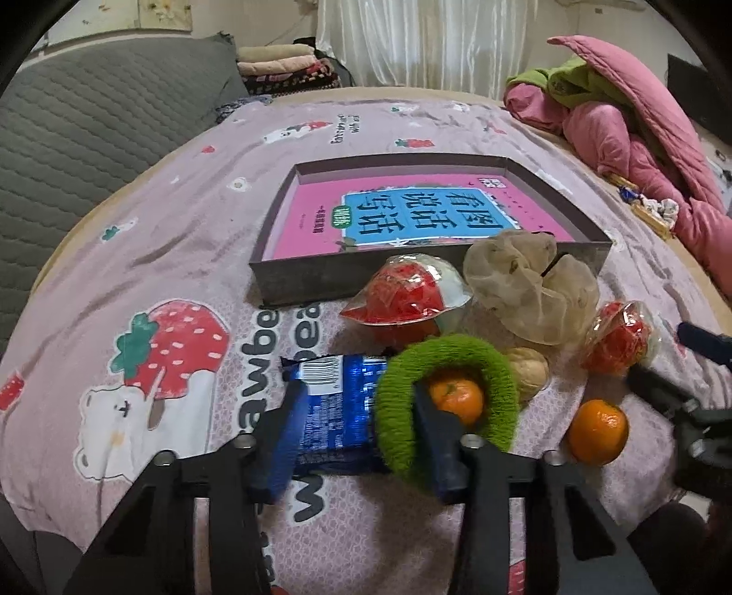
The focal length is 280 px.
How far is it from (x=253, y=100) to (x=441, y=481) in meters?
1.635

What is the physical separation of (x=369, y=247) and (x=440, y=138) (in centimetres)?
41.2

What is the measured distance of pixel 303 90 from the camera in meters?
1.390

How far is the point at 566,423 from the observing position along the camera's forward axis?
0.121 meters

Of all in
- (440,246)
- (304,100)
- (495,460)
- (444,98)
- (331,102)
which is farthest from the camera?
(304,100)

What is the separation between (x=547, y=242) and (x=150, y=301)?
1.012 feet

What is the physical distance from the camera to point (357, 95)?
3.033ft

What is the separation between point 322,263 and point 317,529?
0.491ft

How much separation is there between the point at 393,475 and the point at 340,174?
0.338 metres

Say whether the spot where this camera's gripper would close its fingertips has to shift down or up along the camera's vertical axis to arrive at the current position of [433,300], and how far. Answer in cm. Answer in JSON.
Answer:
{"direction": "up", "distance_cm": 4.1}

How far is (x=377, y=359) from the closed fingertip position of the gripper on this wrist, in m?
0.017

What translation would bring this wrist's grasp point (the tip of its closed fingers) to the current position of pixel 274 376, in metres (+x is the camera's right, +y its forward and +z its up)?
(-0.050, 0.025, -0.001)

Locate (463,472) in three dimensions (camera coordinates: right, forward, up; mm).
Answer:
(28, 65, -43)

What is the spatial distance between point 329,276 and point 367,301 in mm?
49

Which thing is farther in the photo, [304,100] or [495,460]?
[304,100]

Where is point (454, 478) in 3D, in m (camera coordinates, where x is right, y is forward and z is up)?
(0.025, 0.063, -0.044)

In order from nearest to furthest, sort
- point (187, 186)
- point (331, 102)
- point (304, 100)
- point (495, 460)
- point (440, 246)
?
1. point (495, 460)
2. point (440, 246)
3. point (187, 186)
4. point (331, 102)
5. point (304, 100)

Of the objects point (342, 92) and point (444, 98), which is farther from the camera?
point (342, 92)

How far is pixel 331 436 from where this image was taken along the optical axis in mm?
114

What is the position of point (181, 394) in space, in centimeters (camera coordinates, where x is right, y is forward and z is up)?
(-11.1, 14.4, -5.0)

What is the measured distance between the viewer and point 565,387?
138 mm

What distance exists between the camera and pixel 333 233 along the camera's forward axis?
245 millimetres

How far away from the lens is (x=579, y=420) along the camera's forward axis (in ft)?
0.354

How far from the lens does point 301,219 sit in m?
0.269

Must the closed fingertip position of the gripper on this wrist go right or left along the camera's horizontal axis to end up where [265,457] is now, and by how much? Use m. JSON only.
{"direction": "left", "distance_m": 0.026}

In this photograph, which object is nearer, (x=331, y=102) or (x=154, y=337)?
(x=154, y=337)

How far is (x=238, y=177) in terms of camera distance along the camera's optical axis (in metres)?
0.352
